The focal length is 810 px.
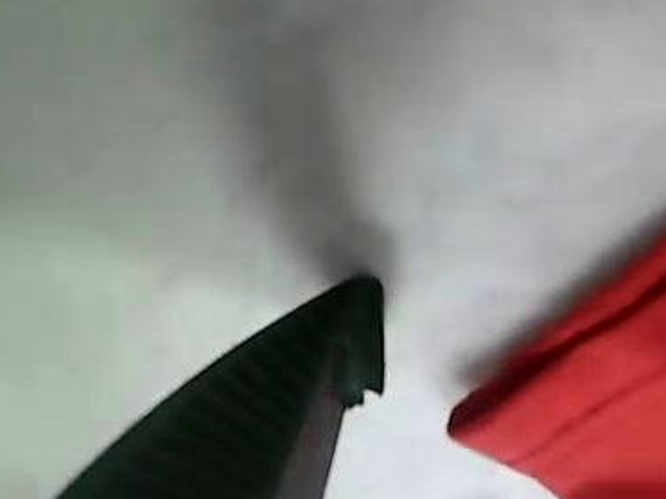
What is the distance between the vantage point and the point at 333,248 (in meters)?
0.111

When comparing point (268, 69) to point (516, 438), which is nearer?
point (268, 69)

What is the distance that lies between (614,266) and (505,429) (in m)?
0.037

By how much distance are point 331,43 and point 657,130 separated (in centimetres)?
3.8

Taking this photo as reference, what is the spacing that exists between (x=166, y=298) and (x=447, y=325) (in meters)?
0.042

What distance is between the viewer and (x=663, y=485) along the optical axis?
0.129 meters

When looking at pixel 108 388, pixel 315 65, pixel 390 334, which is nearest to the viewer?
pixel 315 65

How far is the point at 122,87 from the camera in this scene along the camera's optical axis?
0.334 feet

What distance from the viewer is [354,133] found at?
3.84 inches

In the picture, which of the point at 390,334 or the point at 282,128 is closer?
the point at 282,128

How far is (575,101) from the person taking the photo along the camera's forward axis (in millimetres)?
87

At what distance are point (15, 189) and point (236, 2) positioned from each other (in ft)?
0.156

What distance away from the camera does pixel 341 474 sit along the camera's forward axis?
0.147m

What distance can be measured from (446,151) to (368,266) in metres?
0.023

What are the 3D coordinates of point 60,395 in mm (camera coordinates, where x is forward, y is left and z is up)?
(149, 46, -25)

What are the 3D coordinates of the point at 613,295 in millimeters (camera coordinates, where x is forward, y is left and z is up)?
(105, -37, -6)

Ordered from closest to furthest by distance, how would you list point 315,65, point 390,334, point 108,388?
point 315,65 → point 390,334 → point 108,388

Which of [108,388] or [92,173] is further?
[108,388]

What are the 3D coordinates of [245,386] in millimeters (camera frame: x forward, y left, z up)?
(108, 11, -18)

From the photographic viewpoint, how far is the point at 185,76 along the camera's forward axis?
9.8 cm

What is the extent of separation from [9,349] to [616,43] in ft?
0.360

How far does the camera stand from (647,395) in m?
0.116

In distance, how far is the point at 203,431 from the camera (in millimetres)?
100
